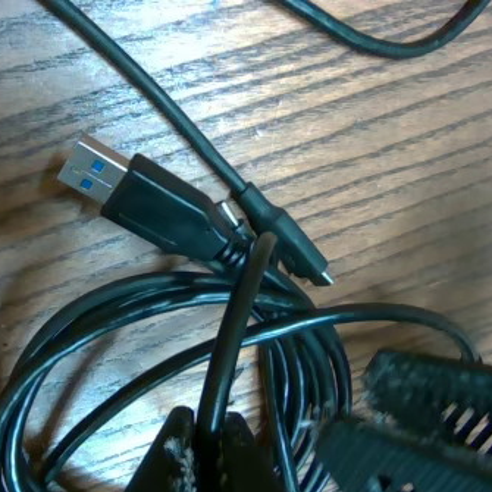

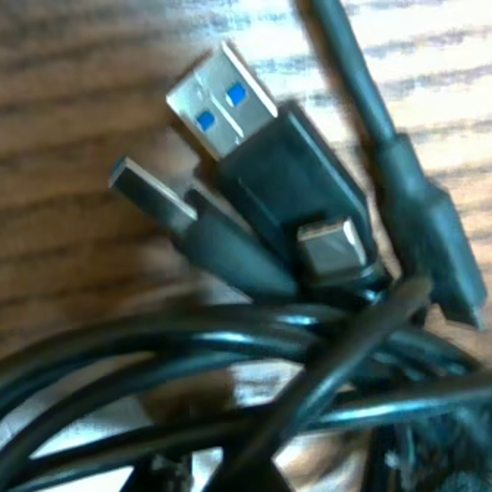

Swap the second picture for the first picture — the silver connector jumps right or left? left
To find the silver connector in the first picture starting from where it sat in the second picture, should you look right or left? left
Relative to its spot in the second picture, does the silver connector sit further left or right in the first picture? left
